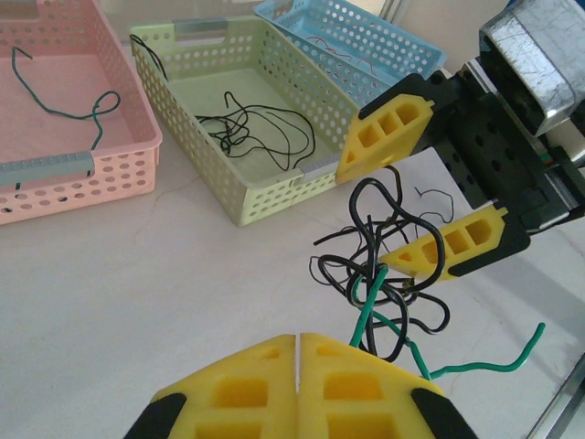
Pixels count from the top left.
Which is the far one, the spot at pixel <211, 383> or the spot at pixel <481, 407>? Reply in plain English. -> Of the two, the spot at pixel <211, 383> and the spot at pixel <481, 407>, the farther is the spot at pixel <481, 407>.
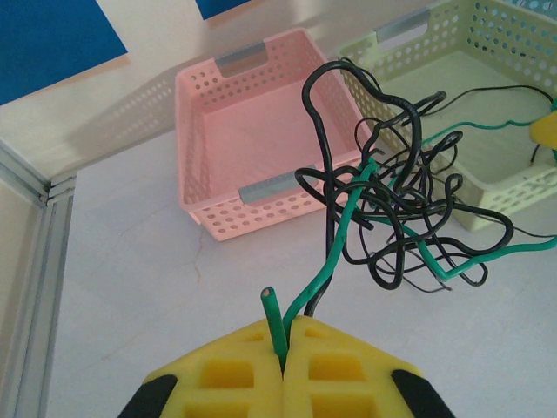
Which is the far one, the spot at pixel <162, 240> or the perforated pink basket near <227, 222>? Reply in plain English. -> Of the two, the spot at pixel <162, 240> and the perforated pink basket near <227, 222>, the farther is the spot at pixel <162, 240>.
